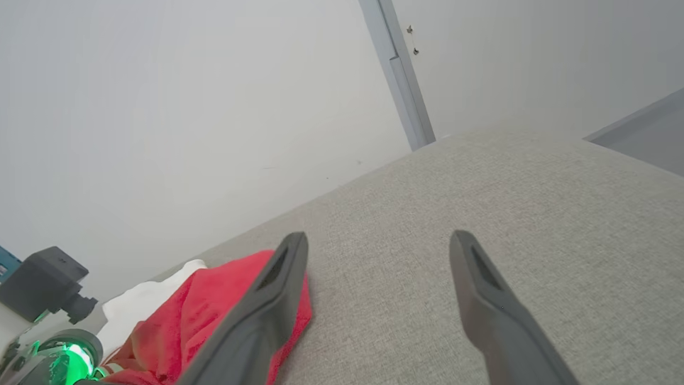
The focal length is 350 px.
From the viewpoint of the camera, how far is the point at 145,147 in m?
0.533

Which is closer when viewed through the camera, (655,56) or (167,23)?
(167,23)

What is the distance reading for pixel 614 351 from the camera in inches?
6.95

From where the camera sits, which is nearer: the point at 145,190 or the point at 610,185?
the point at 610,185

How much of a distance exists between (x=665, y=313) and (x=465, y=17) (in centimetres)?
55.9

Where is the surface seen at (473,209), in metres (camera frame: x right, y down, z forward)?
(0.116, 0.015, 0.302)

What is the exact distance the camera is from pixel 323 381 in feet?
0.780

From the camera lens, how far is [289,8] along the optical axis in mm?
506

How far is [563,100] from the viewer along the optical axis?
27.23 inches

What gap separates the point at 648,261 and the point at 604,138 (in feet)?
2.640

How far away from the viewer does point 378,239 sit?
0.322 m

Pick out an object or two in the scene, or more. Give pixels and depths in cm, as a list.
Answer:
- white wall (130, 68): 49.3 cm

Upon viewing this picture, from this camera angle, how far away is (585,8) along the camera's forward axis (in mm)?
623

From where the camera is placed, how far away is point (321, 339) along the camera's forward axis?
0.861 feet

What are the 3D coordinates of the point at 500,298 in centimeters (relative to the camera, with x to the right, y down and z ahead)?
(3.6, 2.4, 7.7)

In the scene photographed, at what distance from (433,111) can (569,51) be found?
12.22 inches

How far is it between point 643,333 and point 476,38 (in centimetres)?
56.6

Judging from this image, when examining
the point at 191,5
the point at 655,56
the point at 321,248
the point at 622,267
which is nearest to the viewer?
the point at 622,267
